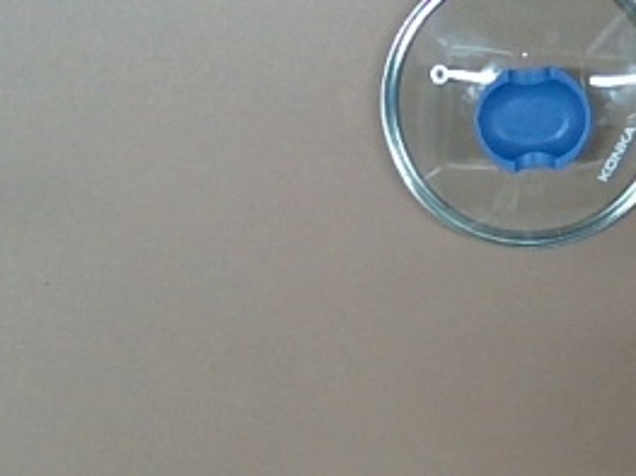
Operator: depth of the point at (504,252)
Robot: ~0.570m
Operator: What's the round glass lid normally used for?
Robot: Covering a pot or pan while cooking
Operator: I want to know how far the point at (448,337) is from the camera.
Robot: ~0.592m
Operator: whether the point at (613,143) is farther from the viewer than the point at (114,409)
Robot: No
Operator: distance from camera to the lid located at (530,102)?
Robot: ~0.484m
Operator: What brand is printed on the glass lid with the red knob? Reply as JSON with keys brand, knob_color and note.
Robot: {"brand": "KONKA", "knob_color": "blue", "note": "The knob is blue, not red."}
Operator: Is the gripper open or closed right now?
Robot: Can't tell, since no part of the gripper is visible in this photo.
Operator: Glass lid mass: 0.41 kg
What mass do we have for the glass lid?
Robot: The glass lid's mass is given as 0.41 kg.
